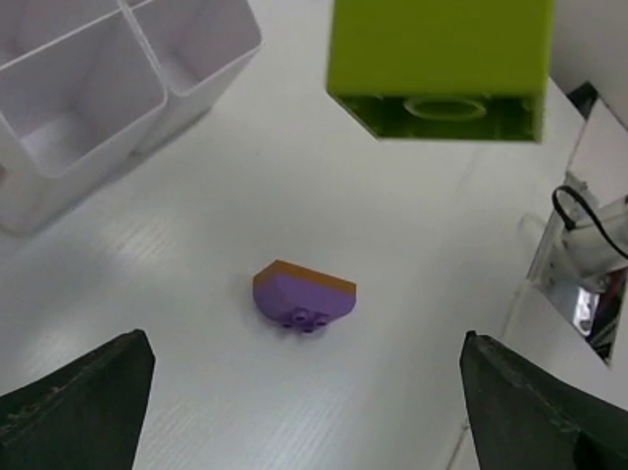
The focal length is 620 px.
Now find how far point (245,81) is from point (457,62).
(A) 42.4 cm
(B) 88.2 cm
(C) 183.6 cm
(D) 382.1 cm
(A)
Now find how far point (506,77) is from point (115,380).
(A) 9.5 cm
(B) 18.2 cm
(A)
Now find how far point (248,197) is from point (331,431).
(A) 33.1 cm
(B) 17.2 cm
(B)
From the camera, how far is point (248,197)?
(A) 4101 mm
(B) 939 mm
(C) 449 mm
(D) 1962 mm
(C)
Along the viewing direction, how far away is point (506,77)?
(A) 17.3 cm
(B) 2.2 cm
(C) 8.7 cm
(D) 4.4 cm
(C)
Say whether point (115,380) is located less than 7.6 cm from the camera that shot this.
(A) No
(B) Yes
(A)
